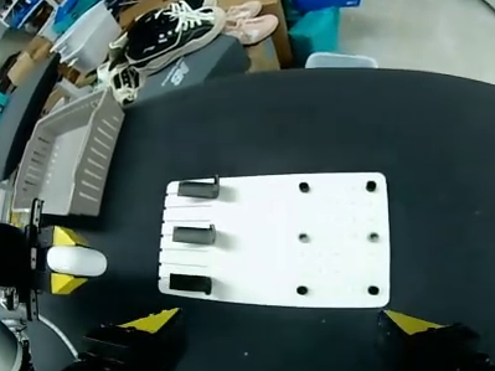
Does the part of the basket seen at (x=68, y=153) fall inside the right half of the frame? no
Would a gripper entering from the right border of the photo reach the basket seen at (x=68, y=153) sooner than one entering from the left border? no
